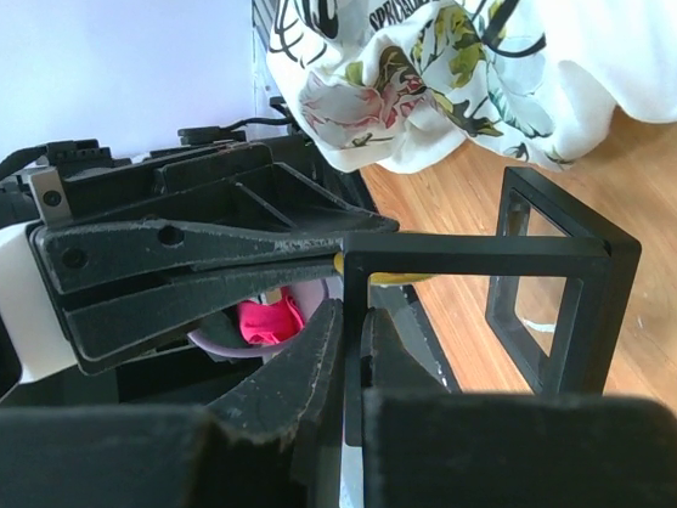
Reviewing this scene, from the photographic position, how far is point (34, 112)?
28.32 inches

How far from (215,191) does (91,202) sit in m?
0.05

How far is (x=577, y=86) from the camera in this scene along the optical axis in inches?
5.42

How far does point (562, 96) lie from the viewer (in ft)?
0.49

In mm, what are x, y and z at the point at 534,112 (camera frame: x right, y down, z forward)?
(65, -47, 167)

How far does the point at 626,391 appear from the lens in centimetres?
18.9

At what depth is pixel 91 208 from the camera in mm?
210

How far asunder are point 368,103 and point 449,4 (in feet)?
0.19

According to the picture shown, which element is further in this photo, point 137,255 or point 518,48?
point 137,255

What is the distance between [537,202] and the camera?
0.17 m

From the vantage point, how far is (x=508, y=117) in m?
0.20

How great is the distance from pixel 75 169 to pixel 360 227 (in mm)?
198

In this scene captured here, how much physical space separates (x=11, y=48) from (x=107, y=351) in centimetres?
60.8

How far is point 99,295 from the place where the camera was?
0.650 feet

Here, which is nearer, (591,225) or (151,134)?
(591,225)

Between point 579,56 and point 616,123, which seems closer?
point 579,56

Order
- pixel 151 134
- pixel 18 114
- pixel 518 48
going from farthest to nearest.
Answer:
pixel 151 134 → pixel 18 114 → pixel 518 48

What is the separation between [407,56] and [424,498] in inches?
7.67

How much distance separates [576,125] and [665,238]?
0.157 feet

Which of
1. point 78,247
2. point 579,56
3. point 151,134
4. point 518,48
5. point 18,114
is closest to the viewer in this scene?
point 579,56

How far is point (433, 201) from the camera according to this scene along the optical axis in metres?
0.31

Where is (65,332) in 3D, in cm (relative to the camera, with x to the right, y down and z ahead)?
(-10.2, 2.9, 20.2)

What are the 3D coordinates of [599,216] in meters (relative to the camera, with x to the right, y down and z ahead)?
(0.078, -0.011, 0.149)
